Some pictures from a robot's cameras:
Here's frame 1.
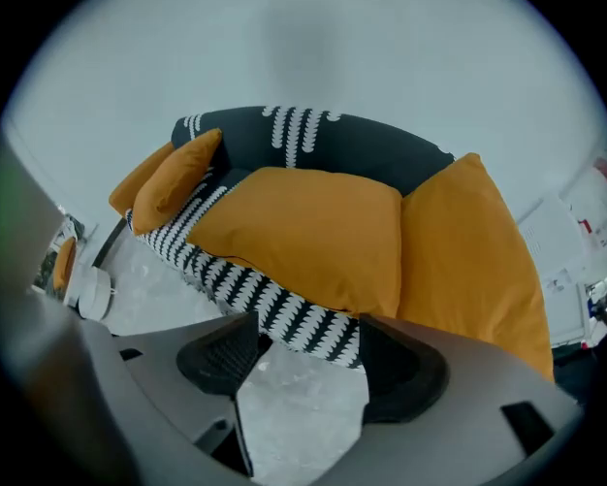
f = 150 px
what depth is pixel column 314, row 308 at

about 37.0 cm

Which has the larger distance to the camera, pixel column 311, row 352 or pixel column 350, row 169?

pixel column 350, row 169

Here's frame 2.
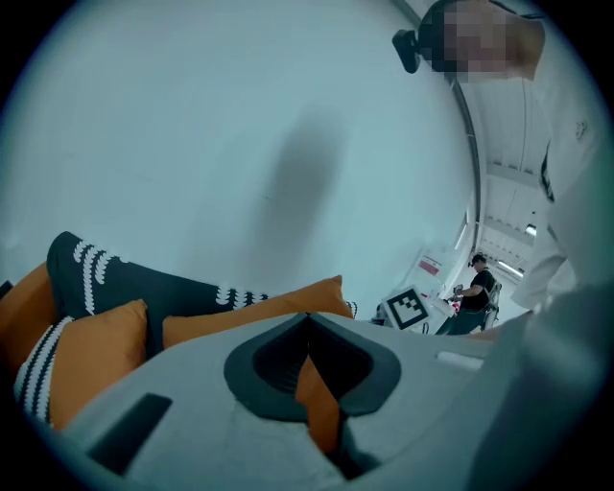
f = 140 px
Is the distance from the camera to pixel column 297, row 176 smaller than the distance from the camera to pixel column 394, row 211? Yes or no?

yes

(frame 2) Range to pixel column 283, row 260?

about 57.1 cm

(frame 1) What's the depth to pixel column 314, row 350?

about 33.3 cm

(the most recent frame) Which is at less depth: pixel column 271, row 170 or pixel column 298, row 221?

pixel column 271, row 170

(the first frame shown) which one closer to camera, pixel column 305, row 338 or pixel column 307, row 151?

pixel column 305, row 338

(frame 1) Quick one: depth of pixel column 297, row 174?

about 40.1 cm

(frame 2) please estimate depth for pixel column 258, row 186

about 43.6 cm

